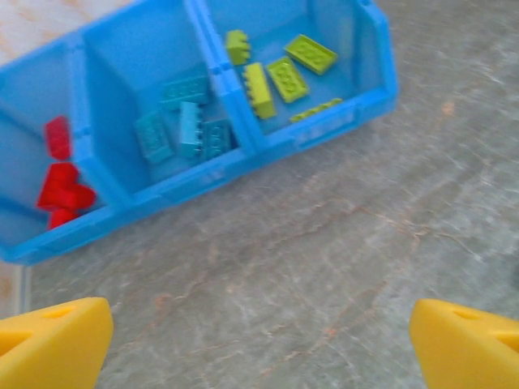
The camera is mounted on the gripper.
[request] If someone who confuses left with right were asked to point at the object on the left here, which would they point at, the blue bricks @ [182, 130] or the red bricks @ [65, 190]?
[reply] the blue bricks
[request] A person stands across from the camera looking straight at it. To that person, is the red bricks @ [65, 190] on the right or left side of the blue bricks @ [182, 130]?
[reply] right
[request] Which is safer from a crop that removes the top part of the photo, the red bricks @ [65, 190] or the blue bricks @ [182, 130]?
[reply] the red bricks
